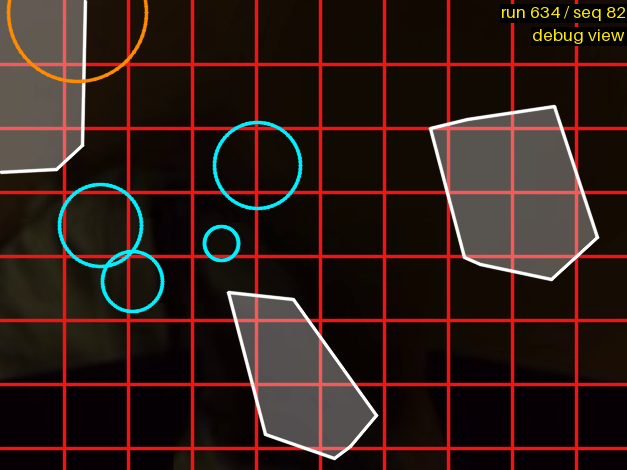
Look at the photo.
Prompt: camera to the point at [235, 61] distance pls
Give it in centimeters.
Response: Approximately 24.2 cm

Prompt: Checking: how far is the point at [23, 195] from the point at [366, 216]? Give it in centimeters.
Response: Approximately 19.4 cm

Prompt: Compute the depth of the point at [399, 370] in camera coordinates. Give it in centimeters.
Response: Approximately 21.1 cm

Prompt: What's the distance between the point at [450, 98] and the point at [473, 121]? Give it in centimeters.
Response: Approximately 1.8 cm

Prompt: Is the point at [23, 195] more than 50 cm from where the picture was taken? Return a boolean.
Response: False

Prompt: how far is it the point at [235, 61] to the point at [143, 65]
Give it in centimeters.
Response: Approximately 5.5 cm

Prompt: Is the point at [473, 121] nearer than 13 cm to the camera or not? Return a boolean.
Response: False

